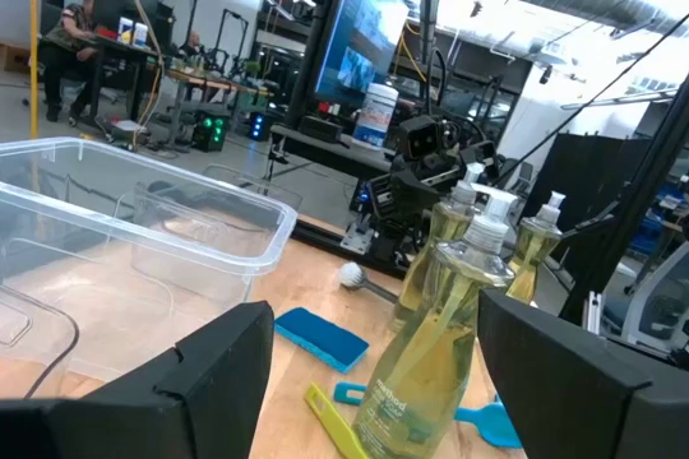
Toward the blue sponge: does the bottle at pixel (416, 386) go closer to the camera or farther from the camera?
farther
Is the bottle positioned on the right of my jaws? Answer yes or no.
yes
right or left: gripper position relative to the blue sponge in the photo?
right
